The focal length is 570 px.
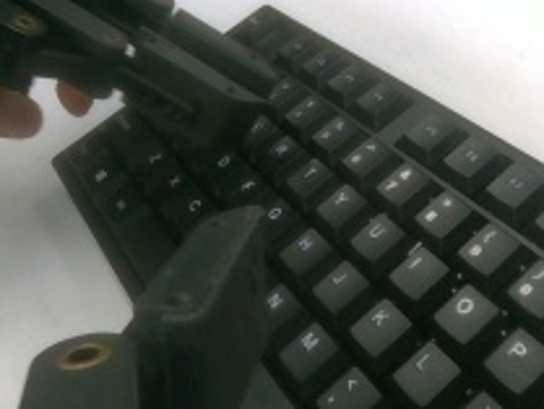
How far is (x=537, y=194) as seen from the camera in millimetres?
159

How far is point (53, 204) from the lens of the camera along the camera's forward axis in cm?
27.6

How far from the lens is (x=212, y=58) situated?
0.203 m

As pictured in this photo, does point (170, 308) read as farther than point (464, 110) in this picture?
No

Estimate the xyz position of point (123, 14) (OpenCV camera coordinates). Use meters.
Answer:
(-0.051, -0.067, 0.209)

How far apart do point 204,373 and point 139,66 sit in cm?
13.3

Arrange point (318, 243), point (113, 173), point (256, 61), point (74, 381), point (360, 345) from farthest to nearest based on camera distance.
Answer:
point (113, 173) → point (256, 61) → point (318, 243) → point (360, 345) → point (74, 381)

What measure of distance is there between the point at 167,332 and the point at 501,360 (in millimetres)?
99

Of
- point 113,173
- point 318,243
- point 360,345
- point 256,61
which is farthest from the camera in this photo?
point 113,173

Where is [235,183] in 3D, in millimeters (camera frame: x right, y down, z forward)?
(-12, -8, 213)

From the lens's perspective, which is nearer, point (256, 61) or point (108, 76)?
point (108, 76)

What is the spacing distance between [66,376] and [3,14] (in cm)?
12.9

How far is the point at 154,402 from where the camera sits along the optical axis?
7.1 centimetres

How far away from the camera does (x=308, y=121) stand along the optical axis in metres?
0.216

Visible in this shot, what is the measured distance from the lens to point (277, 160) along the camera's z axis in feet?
0.693

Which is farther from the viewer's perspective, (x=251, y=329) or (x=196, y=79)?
(x=196, y=79)

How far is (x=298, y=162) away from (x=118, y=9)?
8.2cm

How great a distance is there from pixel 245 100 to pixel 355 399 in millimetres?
98

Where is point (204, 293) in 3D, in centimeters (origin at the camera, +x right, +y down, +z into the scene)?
(-0.8, 1.1, 7.4)

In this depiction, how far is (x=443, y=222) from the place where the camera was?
0.165 metres

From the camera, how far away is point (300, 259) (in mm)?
179

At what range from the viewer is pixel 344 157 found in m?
0.202
